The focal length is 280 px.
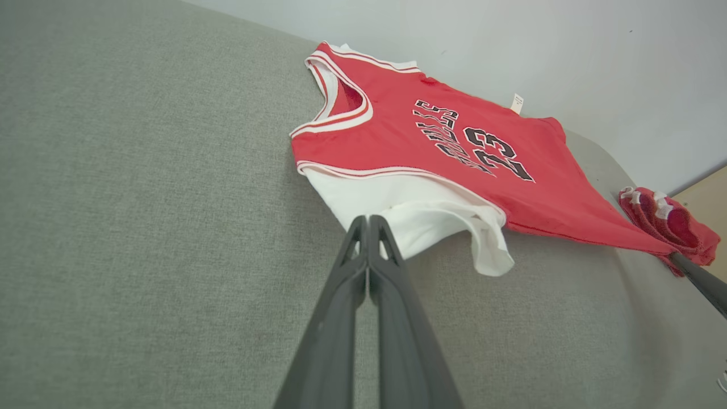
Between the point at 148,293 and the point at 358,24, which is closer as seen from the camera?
the point at 148,293

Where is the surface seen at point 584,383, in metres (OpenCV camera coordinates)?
(0.189, 0.158, 0.224)

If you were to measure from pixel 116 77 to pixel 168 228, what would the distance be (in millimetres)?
154

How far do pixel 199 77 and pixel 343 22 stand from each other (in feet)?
1.136

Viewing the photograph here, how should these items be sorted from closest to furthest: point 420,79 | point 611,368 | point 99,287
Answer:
point 99,287, point 611,368, point 420,79

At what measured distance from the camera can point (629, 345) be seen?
26.7 centimetres

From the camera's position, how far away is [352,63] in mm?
349

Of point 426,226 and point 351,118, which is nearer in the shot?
point 426,226

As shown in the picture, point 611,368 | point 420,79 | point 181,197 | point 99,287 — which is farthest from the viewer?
point 420,79

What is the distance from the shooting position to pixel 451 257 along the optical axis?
235mm

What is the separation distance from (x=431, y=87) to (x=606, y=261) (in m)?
0.323

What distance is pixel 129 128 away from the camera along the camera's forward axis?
19.6cm

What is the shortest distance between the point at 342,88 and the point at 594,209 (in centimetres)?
32.7

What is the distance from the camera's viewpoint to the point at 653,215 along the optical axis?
14.93 inches

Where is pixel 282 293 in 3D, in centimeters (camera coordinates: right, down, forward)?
(-5.0, 6.1, 17.4)

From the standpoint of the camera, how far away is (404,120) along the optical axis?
0.306 m

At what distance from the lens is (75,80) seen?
20.5 centimetres

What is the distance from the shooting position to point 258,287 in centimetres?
17.0

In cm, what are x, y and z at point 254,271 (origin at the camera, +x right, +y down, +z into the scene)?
(-6.8, 4.7, 17.4)

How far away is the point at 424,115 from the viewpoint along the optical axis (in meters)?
0.340

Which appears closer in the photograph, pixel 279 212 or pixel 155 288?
pixel 155 288

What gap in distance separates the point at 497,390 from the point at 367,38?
560 mm

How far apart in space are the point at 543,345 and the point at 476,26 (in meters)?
0.544
